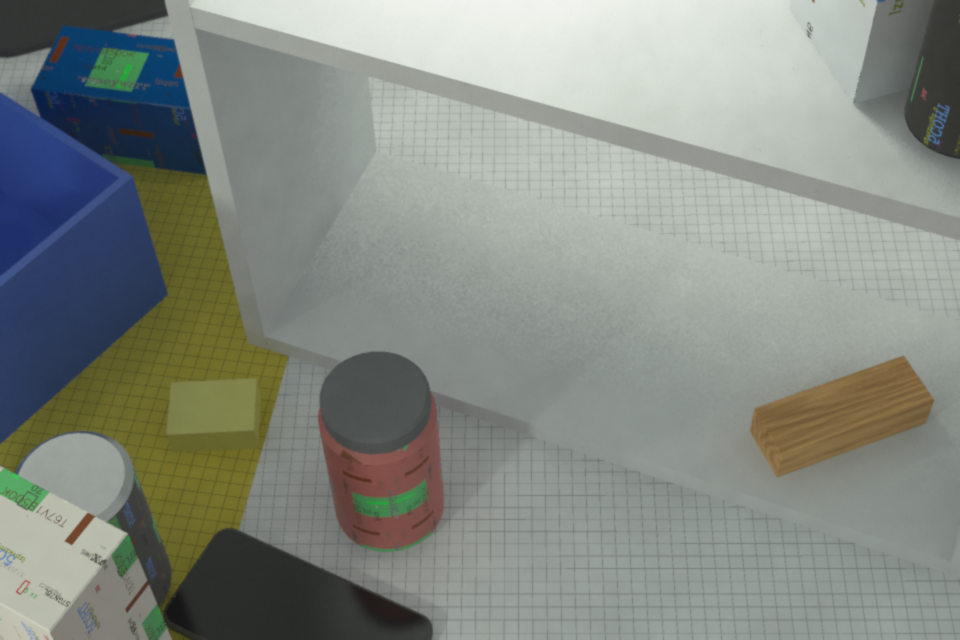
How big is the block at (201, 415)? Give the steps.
Physical size ≈ 5.7 cm
Edge pixels: (168, 417), (259, 413)
Size in the image = √((259 − 168)² + (417 − 413)²) = 91 px
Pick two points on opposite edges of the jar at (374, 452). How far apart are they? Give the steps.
Physical size ≈ 6.4 cm
Edge pixels: (326, 462), (438, 440)
Size in the image = √((438 − 326)² + (462 − 440)²) = 114 px
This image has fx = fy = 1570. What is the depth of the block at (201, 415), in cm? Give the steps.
Depth = focal length × physical size / size in the image = 1570 × 5.7 / 91 = 98.3 cm
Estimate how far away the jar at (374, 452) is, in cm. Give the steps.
Depth = focal length × physical size / size in the image = 1570 × 6.4 / 114 = 88.1 cm
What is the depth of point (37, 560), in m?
0.714
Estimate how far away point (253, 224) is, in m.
0.961
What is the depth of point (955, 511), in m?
0.941
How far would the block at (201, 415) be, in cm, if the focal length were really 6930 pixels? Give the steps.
Depth = focal length × physical size / size in the image = 6930 × 5.7 / 91 = 434.1 cm
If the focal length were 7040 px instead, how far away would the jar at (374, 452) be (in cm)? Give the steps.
Depth = focal length × physical size / size in the image = 7040 × 6.4 / 114 = 395.2 cm
